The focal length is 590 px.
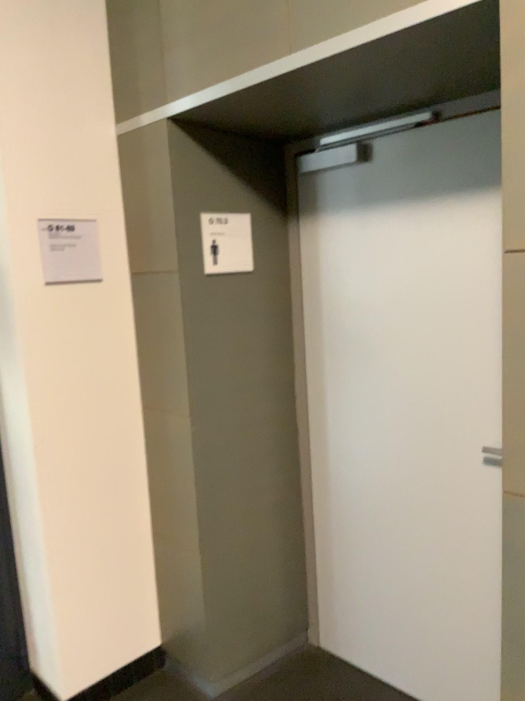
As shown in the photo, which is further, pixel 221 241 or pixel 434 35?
pixel 221 241

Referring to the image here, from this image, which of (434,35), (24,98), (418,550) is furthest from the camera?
(418,550)

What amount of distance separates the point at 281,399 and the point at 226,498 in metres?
0.43

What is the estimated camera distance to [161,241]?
2.07 m

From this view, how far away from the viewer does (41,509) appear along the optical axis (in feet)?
6.72

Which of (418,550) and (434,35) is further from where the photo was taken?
(418,550)

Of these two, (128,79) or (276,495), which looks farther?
(276,495)

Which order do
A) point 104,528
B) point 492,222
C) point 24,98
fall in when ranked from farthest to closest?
point 104,528, point 24,98, point 492,222

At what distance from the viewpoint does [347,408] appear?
2.21m

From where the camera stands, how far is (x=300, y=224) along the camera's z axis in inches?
88.2

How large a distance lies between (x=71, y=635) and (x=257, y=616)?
27.4 inches

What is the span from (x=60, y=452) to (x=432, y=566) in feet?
4.41

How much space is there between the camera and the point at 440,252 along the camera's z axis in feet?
6.01

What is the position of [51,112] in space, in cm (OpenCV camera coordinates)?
(-70, -77, 195)

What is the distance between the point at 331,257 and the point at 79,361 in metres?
0.98

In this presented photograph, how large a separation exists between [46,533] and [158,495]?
1.42 ft

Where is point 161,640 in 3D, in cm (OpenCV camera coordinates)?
(-40, 120, 237)

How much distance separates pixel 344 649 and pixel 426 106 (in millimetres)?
2031

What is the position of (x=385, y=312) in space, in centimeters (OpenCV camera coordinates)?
(43, -11, 202)

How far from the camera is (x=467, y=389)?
1826 millimetres

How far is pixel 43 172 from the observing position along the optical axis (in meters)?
1.95

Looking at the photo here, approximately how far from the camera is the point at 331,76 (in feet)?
5.10

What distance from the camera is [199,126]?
197 centimetres
